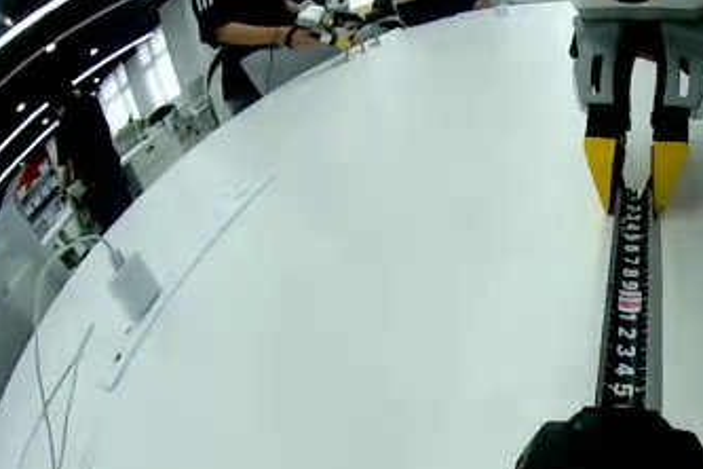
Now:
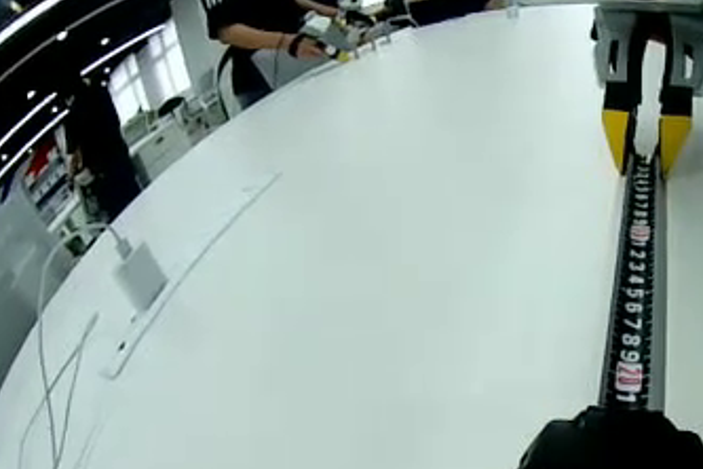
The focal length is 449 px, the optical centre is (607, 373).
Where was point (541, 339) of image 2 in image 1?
[535, 340]
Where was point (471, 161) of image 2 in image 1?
[462, 162]
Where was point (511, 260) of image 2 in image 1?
[504, 262]
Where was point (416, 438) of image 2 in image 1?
[413, 443]
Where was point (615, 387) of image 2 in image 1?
[610, 387]
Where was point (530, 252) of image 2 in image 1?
[523, 253]
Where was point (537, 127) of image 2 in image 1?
[527, 127]
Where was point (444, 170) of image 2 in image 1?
[435, 172]
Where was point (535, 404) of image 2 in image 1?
[530, 406]
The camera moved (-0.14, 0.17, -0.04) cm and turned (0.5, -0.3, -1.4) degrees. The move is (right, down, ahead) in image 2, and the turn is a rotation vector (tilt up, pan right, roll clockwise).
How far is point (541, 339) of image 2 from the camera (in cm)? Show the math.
Same point in image 1: (535, 340)
Lens distortion: small
Without the rotation = (535, 340) rotated by (-0.5, 0.3, 1.4) degrees = (538, 342)
Shift in x = 538 - 541 = -3 px, too small to triangulate
Depth by eye ≈ 20.9 cm
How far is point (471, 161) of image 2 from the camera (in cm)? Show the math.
Same point in image 1: (462, 162)
Lens distortion: too large to triangulate
Depth by eye ≈ 33.2 cm
